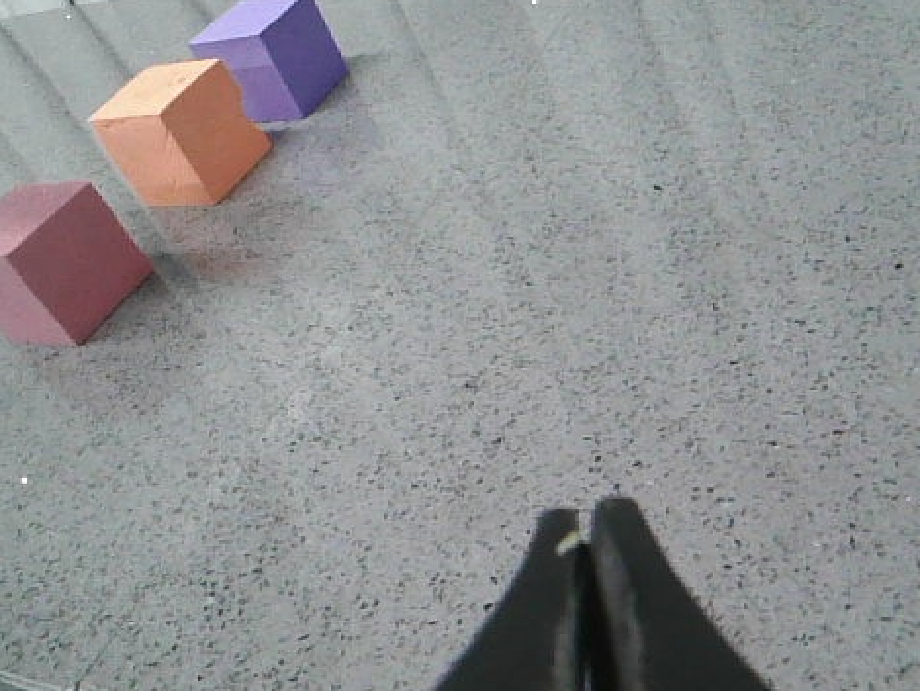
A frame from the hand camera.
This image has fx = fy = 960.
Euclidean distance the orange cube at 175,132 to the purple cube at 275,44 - 0.095 meters.
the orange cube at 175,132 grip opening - 0.082 meters.
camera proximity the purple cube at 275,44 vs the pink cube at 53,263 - The pink cube.
